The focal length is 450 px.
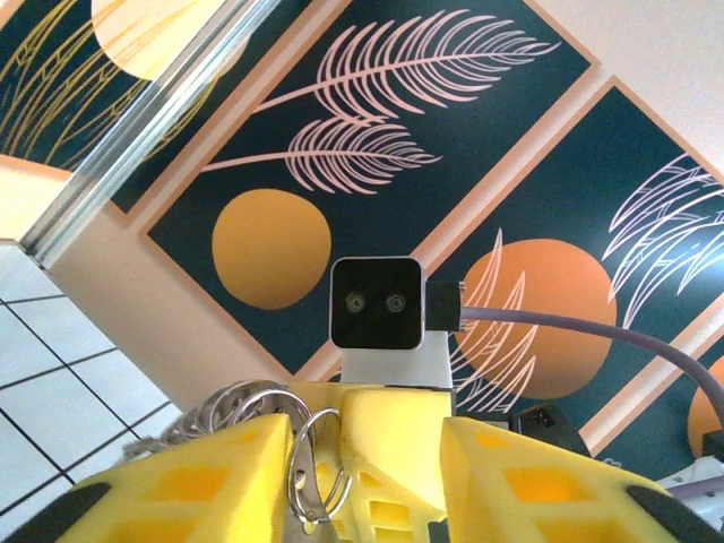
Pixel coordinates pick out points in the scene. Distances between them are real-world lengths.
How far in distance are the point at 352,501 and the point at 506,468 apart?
0.185 ft

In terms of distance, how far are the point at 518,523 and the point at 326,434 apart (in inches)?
2.46

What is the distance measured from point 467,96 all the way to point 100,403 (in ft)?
1.976

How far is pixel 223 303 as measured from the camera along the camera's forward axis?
668 mm

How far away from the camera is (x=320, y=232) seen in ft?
2.137

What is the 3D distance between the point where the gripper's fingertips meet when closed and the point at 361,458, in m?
0.013

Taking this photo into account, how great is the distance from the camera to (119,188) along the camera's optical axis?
0.670 metres

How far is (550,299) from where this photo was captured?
0.631 metres

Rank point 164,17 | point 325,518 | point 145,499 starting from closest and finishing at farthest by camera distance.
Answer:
1. point 145,499
2. point 325,518
3. point 164,17

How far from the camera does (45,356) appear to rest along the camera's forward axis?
0.484m

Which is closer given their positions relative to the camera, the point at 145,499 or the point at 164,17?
the point at 145,499

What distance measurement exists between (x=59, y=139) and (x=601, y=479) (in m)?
0.682

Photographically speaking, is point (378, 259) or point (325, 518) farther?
point (378, 259)

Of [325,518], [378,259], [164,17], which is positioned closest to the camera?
[325,518]

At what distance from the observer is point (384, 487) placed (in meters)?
0.106

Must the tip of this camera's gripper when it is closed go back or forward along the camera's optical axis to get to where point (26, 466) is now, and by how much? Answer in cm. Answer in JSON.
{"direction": "forward", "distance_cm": 28.1}

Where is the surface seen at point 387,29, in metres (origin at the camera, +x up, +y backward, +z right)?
(0.344, -0.627, 0.039)

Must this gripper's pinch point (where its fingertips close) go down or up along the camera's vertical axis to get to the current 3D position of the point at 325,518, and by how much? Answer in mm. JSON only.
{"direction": "down", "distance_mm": 28}

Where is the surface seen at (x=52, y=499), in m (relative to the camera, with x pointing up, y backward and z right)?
(-0.188, -0.370, -0.256)

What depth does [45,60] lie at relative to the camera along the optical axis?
470mm

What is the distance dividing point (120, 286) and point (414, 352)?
0.621 m

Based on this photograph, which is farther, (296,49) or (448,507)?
(296,49)

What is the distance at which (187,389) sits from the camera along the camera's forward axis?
2.212 ft

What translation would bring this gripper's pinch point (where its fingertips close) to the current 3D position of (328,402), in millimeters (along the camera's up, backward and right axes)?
(1, -23, -10)

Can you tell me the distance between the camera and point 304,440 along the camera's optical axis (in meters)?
0.109

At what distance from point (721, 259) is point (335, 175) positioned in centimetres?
54.7

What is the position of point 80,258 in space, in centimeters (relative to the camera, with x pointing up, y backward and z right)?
(2.4, -68.0, -42.8)
